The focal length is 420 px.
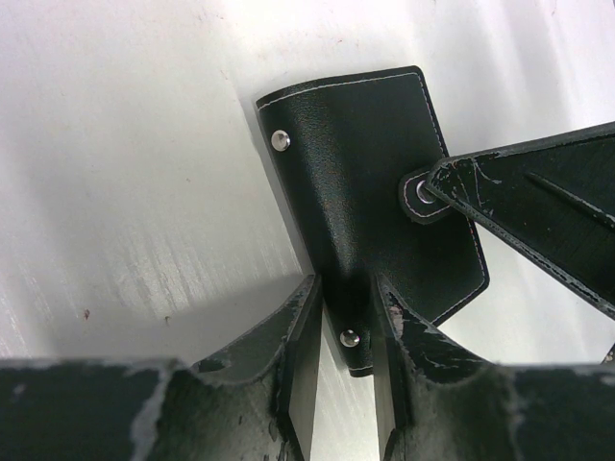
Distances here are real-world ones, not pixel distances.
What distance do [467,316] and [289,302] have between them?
0.121 metres

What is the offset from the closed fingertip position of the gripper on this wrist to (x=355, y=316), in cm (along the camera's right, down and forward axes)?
(0.4, 1.2, 0.1)

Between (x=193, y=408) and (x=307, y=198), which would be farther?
(x=307, y=198)

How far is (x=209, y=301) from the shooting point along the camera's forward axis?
13.4 cm

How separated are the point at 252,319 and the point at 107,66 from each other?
8.8 centimetres

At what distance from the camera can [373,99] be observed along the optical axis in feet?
0.521

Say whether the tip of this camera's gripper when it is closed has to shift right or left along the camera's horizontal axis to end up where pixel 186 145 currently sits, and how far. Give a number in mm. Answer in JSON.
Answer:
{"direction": "left", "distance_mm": 51}

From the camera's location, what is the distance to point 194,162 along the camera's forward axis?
136 mm

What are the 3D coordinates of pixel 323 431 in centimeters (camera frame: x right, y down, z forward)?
(0.6, 7.3, 15.0)

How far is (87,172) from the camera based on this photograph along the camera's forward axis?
12.0cm

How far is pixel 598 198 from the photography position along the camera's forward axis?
12.5 centimetres

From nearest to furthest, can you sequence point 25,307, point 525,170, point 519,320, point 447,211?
point 25,307, point 525,170, point 447,211, point 519,320

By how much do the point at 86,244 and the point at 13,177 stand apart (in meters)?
0.023

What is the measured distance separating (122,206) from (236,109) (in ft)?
0.164

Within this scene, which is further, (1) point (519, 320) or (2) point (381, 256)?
(1) point (519, 320)

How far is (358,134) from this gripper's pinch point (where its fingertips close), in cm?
5.6

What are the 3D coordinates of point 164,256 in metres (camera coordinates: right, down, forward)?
(-0.042, 0.008, 0.128)

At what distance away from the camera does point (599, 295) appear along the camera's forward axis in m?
0.119

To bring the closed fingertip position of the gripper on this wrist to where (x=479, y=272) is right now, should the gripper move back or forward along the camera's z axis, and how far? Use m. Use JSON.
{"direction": "forward", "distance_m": 0.032}

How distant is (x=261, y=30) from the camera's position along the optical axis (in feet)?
0.507

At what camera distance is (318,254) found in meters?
0.148

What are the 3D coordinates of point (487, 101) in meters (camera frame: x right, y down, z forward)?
(0.103, -0.074, 0.227)

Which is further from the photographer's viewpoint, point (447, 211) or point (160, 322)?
point (447, 211)

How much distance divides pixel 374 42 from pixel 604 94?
258mm

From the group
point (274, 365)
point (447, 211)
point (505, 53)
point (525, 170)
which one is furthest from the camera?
point (505, 53)

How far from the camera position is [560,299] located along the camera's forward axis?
0.247m

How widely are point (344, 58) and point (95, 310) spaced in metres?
0.132
